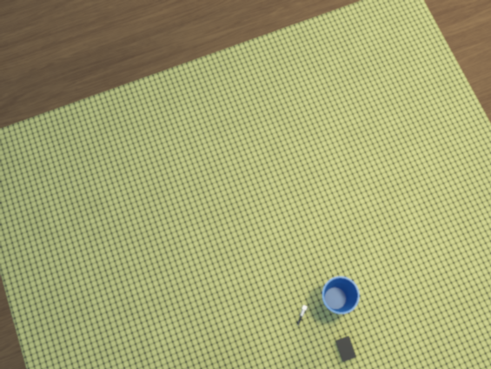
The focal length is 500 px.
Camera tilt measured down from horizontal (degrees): 73
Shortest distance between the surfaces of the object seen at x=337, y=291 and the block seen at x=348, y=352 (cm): 5.6
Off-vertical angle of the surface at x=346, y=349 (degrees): 90
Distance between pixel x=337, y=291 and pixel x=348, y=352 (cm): 13.0
